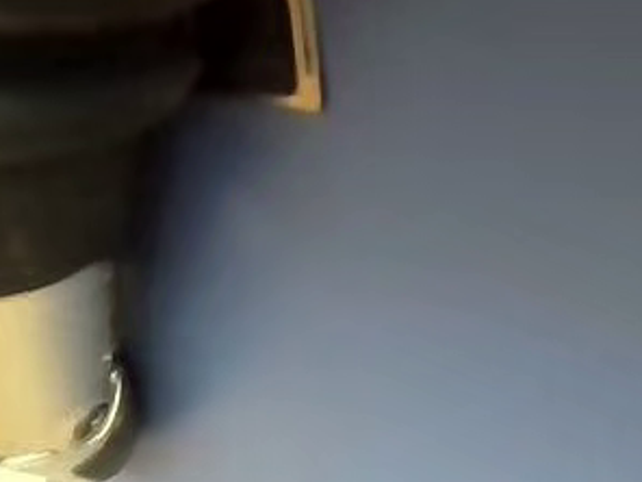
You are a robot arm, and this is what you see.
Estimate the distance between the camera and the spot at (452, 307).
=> 0.086 m
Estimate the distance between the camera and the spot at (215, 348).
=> 0.107 m
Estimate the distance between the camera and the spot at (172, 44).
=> 0.083 m
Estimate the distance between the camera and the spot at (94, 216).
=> 0.095 m
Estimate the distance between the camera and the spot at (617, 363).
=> 0.078 m
